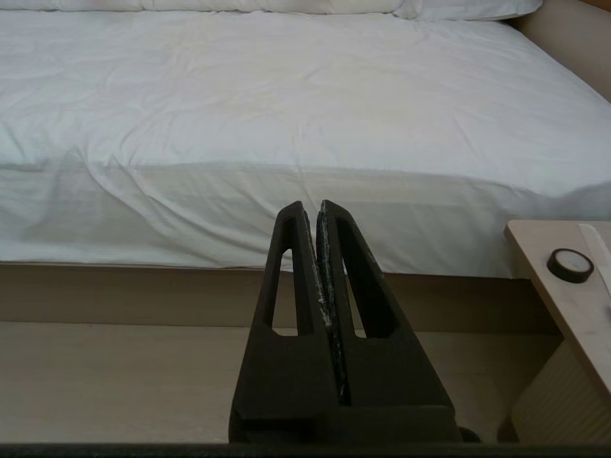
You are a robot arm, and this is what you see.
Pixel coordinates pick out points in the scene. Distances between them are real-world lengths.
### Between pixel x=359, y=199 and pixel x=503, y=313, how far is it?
Approximately 65.0 cm

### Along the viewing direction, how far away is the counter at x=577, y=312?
Approximately 57.0 cm

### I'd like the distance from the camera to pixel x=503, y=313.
Approximately 112.1 cm

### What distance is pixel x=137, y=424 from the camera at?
Approximately 88.7 cm

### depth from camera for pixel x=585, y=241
Approximately 67.7 cm

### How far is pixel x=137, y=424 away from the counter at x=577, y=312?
Approximately 86.4 cm

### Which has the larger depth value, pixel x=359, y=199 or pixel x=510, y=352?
Pixel x=510, y=352

